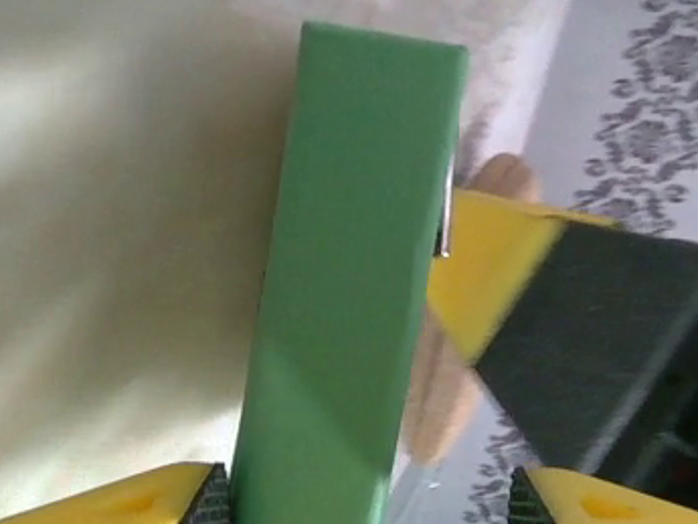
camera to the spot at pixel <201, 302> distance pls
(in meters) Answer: 0.147 m
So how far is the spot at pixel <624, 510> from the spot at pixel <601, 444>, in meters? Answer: 0.083 m
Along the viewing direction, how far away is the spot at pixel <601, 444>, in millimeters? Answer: 159 mm
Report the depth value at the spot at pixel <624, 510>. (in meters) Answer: 0.079 m
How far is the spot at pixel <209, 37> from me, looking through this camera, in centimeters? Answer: 11.5 cm
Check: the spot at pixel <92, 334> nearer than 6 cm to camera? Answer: No
